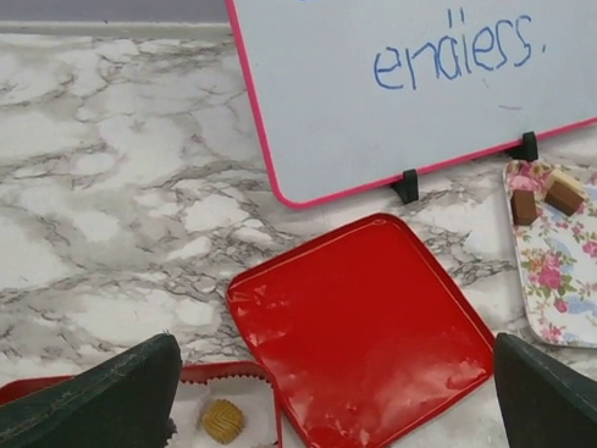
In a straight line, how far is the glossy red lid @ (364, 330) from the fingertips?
0.305 m.
